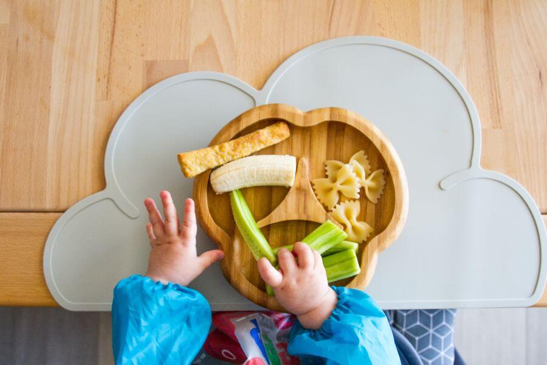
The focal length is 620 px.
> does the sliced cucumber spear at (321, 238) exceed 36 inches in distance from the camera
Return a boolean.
False
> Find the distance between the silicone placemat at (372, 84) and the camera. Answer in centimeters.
60.8 centimeters.
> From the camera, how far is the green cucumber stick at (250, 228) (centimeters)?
55.0 centimeters.
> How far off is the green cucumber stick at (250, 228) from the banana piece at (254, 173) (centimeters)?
5.0 centimeters.
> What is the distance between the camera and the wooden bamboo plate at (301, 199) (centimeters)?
56.3 centimeters.
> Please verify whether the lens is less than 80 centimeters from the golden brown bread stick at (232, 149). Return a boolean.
True
